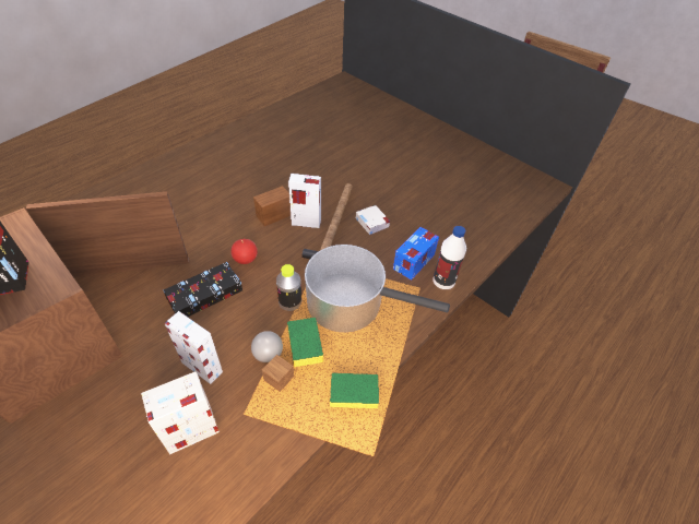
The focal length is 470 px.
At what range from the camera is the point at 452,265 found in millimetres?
1226

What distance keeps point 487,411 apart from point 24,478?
1.546 metres

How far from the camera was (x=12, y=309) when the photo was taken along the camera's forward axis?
90.5cm

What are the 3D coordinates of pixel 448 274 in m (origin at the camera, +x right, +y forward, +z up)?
(0.266, 1.254, -0.034)

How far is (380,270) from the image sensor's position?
1.208m

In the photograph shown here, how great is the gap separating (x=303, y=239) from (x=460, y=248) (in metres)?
0.472

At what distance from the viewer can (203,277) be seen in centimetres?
124.3

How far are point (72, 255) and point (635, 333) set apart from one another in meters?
2.293

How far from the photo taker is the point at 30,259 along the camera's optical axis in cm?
98.7

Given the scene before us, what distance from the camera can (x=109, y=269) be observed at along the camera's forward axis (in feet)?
4.183

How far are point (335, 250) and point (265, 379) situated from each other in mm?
372

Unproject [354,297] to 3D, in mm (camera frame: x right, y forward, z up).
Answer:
(15, 1263, -95)

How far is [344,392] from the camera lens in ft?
3.461

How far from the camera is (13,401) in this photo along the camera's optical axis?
3.231ft

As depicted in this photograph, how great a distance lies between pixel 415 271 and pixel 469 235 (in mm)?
258

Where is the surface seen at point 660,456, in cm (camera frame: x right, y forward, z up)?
(121.4, 180.4, -76.1)

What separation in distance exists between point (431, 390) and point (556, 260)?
106.8cm

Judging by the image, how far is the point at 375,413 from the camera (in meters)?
1.055
